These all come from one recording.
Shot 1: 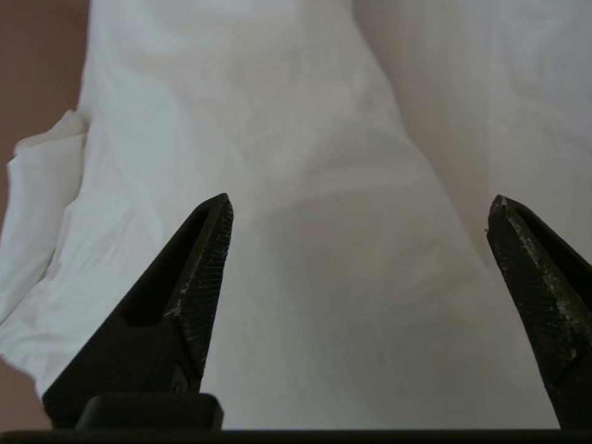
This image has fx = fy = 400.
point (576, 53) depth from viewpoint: 0.16 m
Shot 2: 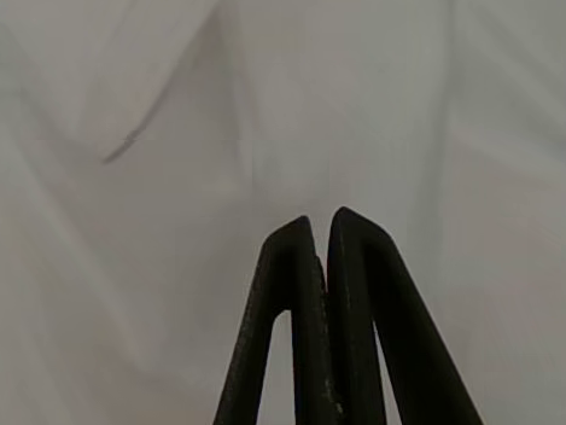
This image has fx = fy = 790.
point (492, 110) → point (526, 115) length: 0.01 m
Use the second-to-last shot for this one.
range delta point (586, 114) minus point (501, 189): -0.04 m
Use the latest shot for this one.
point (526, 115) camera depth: 0.26 m
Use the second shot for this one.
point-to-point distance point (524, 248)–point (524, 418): 0.05 m
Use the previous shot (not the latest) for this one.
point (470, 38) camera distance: 0.23 m
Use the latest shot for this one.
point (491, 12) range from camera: 0.26 m
